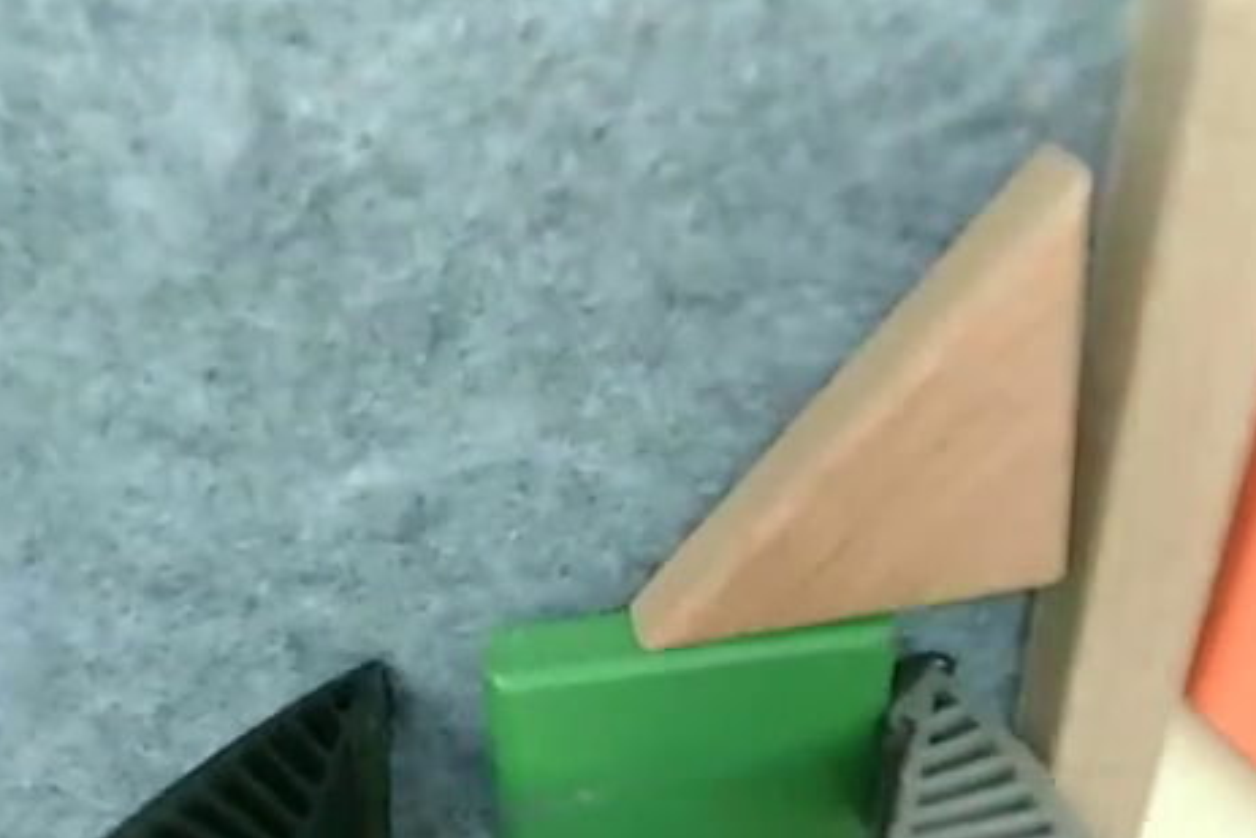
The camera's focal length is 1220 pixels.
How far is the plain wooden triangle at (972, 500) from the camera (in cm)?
9.8
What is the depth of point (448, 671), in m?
0.112
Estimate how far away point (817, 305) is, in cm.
9.2
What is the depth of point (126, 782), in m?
0.119
